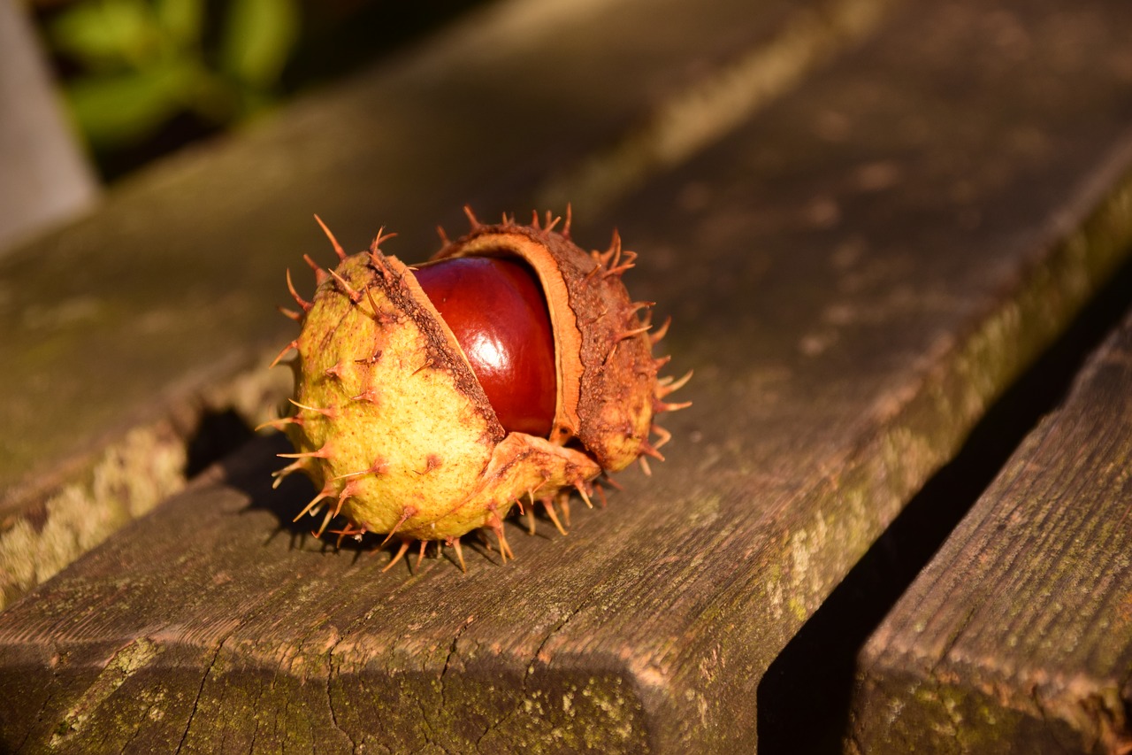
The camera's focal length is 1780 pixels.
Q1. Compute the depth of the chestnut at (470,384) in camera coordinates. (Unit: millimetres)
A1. 245 millimetres

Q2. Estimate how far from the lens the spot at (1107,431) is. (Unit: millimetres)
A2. 257 millimetres

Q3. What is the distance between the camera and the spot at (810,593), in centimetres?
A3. 25.2 centimetres

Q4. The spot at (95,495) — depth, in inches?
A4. 11.6 inches

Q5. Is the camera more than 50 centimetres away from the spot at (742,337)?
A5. no

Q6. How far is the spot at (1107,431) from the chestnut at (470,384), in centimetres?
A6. 9.3 centimetres

